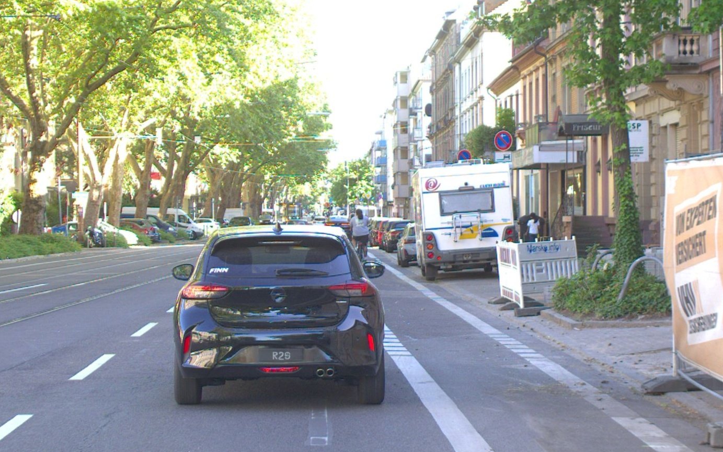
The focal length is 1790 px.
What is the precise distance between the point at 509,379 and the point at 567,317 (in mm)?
8958

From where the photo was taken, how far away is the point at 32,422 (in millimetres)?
13296

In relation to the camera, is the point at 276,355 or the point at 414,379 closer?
the point at 276,355

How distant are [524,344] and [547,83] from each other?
58.0 meters

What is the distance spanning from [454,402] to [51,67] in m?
65.3

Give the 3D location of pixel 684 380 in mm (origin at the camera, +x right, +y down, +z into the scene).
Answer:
(2796, 1333, 15578)

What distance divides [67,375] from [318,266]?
4.48m

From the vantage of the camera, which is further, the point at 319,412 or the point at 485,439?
the point at 319,412

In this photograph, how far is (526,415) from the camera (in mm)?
14068

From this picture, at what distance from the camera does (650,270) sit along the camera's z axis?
83.0 feet

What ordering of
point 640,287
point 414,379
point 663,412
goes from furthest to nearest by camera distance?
1. point 640,287
2. point 414,379
3. point 663,412

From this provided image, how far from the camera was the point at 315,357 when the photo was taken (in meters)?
13.5

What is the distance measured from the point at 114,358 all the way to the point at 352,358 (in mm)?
6300

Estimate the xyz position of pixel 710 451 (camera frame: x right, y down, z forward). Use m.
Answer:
(2.35, 1.51, 12.10)

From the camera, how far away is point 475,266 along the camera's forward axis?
4414 centimetres

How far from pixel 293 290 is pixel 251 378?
2.40 ft

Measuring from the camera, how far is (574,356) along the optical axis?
20087 mm

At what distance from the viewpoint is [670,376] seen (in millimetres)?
17380

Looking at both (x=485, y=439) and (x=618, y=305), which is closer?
(x=485, y=439)

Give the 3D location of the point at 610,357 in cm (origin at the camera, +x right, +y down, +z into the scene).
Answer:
(273, 143, 1972)

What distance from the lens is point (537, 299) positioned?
2778 cm

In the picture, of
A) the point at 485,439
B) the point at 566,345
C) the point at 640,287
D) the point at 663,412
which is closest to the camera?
the point at 485,439

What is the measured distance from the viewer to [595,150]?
6169cm
